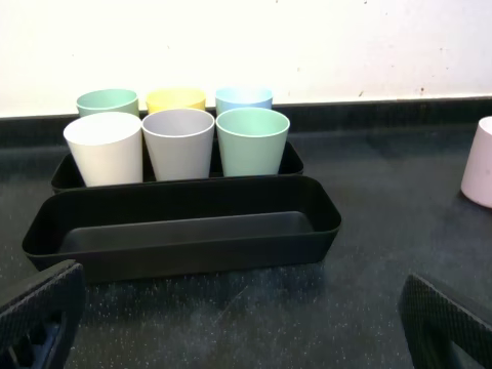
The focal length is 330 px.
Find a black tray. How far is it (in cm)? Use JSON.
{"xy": [163, 229], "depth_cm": 32.8}
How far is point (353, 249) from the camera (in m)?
0.310
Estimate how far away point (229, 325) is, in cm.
24.5
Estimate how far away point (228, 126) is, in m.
0.362
